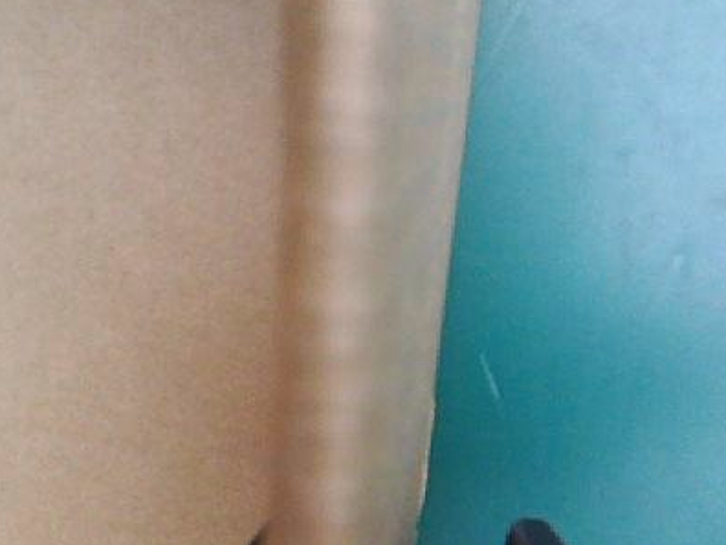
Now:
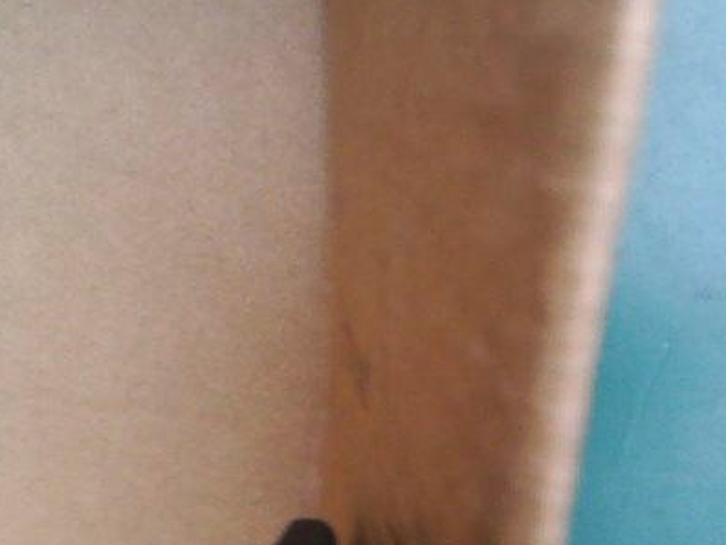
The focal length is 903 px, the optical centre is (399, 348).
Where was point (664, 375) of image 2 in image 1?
[674, 291]
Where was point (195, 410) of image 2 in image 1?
[151, 336]
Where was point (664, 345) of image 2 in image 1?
[674, 257]
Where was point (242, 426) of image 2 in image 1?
[204, 354]
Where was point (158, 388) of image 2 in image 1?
[110, 311]
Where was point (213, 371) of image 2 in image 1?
[171, 292]
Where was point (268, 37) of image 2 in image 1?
out of view
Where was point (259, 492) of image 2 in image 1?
[224, 429]
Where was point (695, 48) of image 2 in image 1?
out of view
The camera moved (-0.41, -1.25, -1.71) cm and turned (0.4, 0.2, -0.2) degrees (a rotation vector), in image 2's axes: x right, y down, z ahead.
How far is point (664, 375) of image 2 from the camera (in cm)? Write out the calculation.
Match in image 1: (674, 291)
Lens distortion: small
With the camera's turn undone = (674, 291) rotated by (-0.4, -0.2, 0.2) degrees = (671, 298)
Shift in y = 298 - 375 = -77 px
Pixels from centre = 298 - 348 = -50 px
Depth = (focal length × move down - pixels from centre × move ahead) / shift = (903 × (-1.25) - (-50) × (-1.71)) / (-77) = (-1128.75 - 85.5) / (-77) = -1214.25 / (-77) = 15.8 cm
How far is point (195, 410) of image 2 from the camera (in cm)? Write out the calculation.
Match in image 1: (151, 336)
Lens distortion: small
With the camera's turn undone = (151, 336) rotated by (-0.4, -0.2, 0.2) degrees = (148, 341)
Shift in y = 341 - 410 = -69 px
Pixels from centre = 341 - 348 = -7 px
Depth = (focal length × move down - pixels from centre × move ahead) / shift = (903 × (-1.25) - (-7) × (-1.71)) / (-69) = (-1128.75 - 11.97) / (-69) = -1140.72 / (-69) = 16.5 cm
